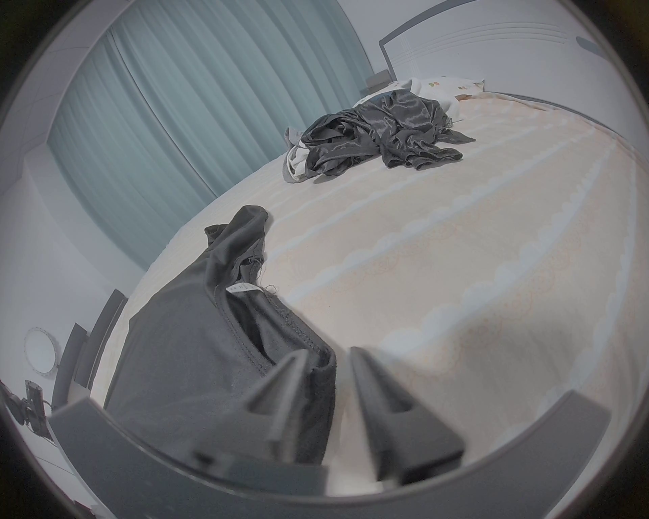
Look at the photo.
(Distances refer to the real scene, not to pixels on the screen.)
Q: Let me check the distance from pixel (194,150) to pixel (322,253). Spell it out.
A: Sixty-seven inches.
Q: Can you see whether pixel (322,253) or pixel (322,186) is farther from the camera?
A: Pixel (322,186).
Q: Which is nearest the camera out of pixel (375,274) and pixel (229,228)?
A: Pixel (375,274).
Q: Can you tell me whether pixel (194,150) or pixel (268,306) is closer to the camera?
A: Pixel (268,306).
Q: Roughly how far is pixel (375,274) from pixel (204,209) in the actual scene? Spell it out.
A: Fifty-three inches.
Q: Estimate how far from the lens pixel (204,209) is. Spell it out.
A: Forty-two inches.
